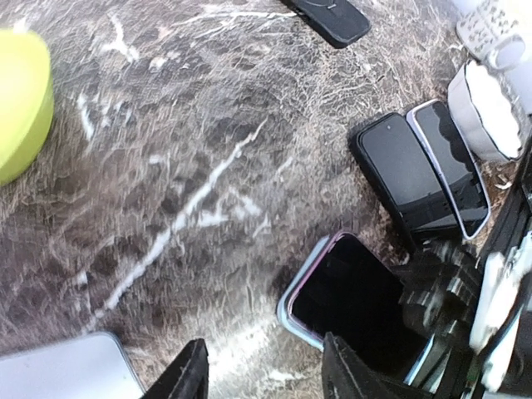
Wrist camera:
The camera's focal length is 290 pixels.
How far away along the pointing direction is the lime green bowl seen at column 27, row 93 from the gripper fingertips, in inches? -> About 2.8 in, forward only.
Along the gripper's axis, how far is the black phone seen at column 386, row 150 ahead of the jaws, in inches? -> Estimated 6.3 in.
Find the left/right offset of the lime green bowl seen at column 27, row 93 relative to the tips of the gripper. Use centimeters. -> Looks like 13.8 cm to the left.
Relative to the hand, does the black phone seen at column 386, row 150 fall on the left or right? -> The black phone seen at column 386, row 150? right.
